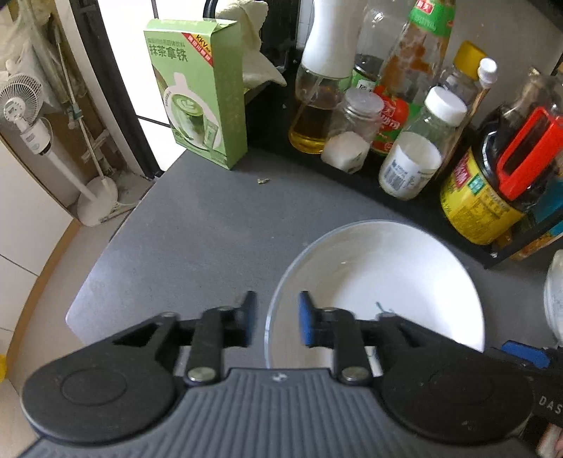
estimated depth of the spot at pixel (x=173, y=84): 8 inches
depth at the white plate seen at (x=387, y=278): 9 inches
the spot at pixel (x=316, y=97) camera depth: 9 inches
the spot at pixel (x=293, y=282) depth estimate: 8 inches
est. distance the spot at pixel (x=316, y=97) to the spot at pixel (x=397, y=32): 4 inches
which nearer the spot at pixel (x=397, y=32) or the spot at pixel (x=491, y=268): the spot at pixel (x=397, y=32)
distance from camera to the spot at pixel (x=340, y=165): 11 inches
